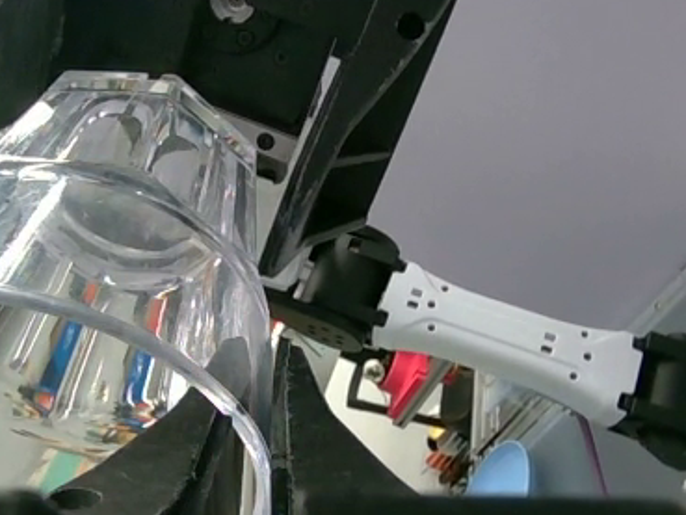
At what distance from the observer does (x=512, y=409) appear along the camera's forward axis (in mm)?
1134

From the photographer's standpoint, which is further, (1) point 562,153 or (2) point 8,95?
(1) point 562,153

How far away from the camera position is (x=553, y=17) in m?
0.716

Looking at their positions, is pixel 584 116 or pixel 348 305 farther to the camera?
pixel 584 116

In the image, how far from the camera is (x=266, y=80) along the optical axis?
0.242 meters

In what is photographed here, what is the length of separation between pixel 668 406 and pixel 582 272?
35.5 cm

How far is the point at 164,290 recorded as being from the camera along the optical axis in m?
0.107

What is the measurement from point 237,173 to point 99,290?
2.43 inches

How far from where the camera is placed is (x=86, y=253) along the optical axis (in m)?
0.103

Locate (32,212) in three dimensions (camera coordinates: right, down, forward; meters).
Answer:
(-0.047, -0.007, 0.106)

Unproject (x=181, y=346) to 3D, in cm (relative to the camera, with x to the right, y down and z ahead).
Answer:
(-2.3, 1.2, 10.0)

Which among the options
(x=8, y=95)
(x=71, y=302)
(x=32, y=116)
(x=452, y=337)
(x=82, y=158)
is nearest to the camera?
(x=71, y=302)

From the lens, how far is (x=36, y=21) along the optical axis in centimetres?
19.5

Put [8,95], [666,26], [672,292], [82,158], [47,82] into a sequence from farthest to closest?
[672,292] > [666,26] > [47,82] > [8,95] > [82,158]

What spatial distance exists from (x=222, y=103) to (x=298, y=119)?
2.6 cm

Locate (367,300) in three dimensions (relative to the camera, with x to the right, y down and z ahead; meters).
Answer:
(0.018, 0.033, 0.570)

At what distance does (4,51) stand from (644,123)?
70.3 cm

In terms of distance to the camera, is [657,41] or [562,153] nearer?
[657,41]

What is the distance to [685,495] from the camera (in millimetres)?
679

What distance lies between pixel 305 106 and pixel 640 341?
0.409m

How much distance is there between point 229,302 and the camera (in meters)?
0.119

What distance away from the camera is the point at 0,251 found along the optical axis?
0.320 ft

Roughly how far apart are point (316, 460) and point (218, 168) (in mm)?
78
